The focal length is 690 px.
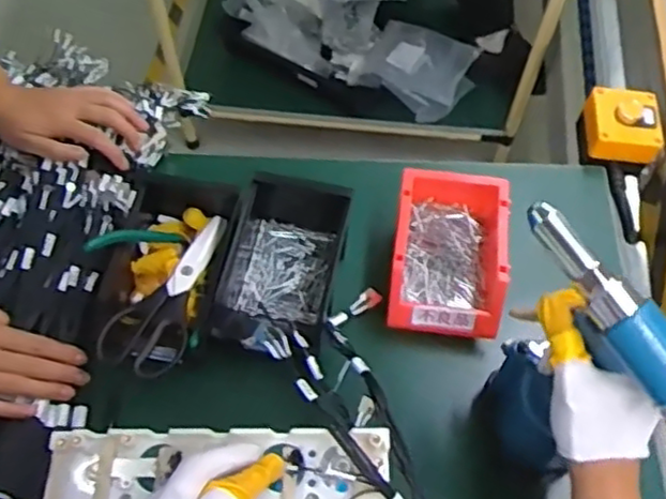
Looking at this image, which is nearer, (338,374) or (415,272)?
(338,374)

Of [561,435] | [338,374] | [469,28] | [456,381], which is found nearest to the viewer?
[561,435]

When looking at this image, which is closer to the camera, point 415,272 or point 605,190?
point 415,272

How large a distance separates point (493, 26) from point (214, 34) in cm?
77.1

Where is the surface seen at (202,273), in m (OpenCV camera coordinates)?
(-0.132, 0.025, 0.708)

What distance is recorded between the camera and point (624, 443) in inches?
18.56

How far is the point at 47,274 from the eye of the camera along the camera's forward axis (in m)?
0.720

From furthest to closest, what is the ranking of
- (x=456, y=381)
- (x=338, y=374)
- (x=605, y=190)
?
(x=605, y=190), (x=456, y=381), (x=338, y=374)

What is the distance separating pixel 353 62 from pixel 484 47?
325 mm

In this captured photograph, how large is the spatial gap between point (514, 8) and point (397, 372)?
1.632 m

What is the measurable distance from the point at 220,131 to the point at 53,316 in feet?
4.381

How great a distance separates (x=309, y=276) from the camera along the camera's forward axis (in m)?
0.744

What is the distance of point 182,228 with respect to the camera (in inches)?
29.36

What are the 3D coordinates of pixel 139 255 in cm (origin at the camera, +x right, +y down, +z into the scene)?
(-20.1, 0.6, 72.2)

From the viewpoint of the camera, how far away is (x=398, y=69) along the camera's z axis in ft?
5.465

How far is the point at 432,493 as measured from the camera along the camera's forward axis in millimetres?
646

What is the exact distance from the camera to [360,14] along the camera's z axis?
1.666 metres

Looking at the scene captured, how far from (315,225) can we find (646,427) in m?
0.406

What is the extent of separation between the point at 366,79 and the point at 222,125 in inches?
20.05

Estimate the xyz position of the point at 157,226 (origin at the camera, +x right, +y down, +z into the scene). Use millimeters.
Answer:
(-186, -24, 737)

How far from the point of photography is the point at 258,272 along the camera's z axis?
745 mm

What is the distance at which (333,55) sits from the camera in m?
1.754

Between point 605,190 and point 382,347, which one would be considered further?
point 605,190
